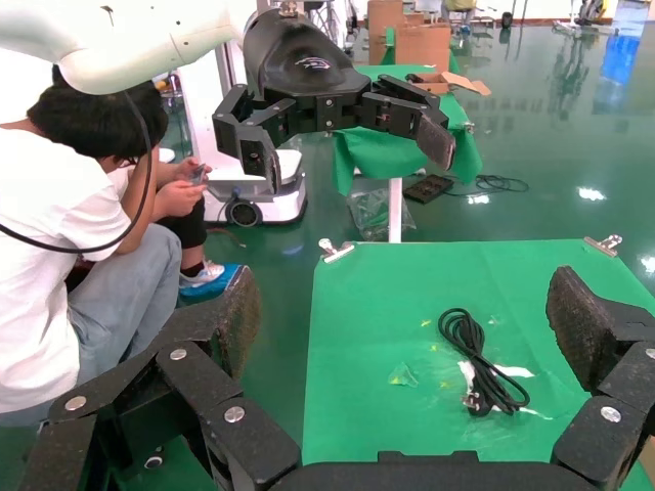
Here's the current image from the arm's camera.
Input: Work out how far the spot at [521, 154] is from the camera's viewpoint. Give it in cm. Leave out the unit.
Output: 274.7
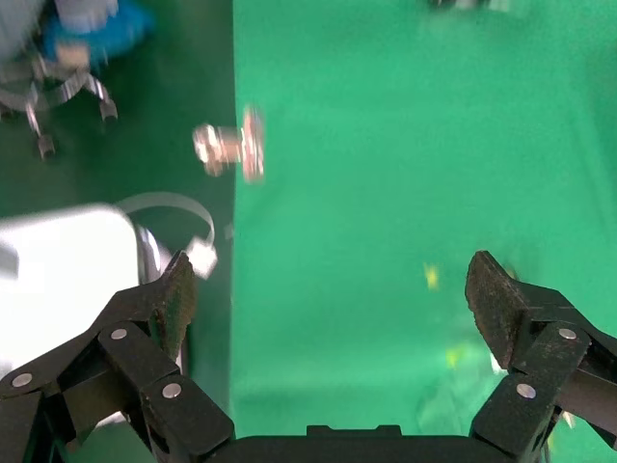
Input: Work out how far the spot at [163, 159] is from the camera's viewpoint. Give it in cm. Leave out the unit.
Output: 44.9
